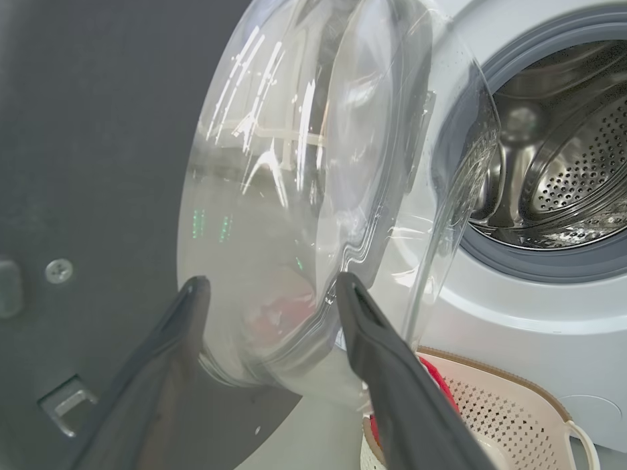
measured depth of the spot at pixel 471,326:
53.0 cm
nearest to cam (the spot at pixel 506,39|the spot at pixel 546,364):
the spot at pixel 506,39
more distant of the spot at pixel 470,262 / the spot at pixel 599,84:
the spot at pixel 599,84
Distance (the spot at pixel 521,308, the spot at pixel 506,39):
35.9 cm
line length the spot at pixel 599,84 to the spot at pixel 546,364:
47.6 cm
the spot at pixel 521,308 camera range:
51.1 cm
